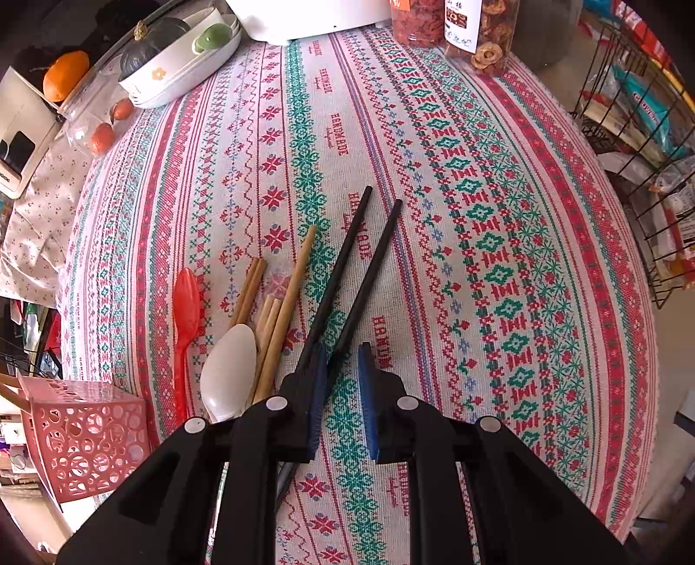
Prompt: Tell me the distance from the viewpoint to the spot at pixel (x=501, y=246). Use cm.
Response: 12.0 centimetres

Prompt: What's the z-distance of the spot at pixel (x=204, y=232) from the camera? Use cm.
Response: 16.0 centimetres

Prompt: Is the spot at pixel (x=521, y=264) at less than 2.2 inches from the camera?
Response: no

